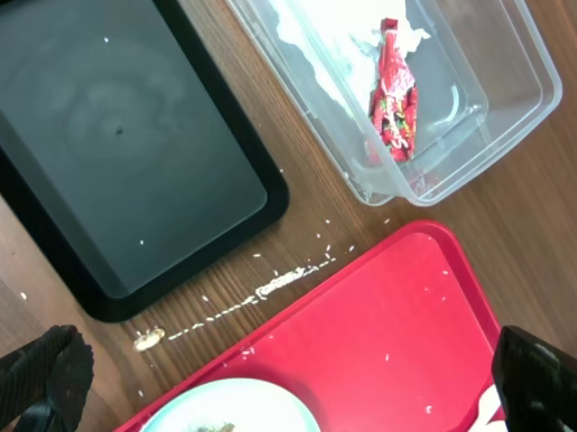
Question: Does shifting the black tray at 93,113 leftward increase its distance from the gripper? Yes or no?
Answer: Yes

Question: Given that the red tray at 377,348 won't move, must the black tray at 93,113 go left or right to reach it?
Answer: Right

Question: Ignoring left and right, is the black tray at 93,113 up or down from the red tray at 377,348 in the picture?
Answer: Up

